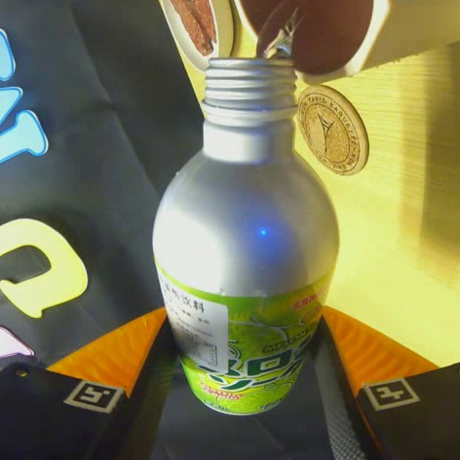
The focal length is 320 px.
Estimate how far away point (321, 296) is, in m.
0.104
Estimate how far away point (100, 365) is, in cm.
8.7
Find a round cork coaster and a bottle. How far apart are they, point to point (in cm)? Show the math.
Round cork coaster: pixel (333, 130), depth ~ 30.9 cm
Bottle: pixel (247, 229), depth ~ 8.4 cm
Offset across the image ~ 11.7 cm
Depth offset = 30.9 - 8.4 = 22.5 cm
Total distance = sqrt(offset across the image**2 + depth offset**2) = sqrt(11.7**2 + 22.5**2) = 25.4 cm
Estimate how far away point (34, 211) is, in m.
0.599
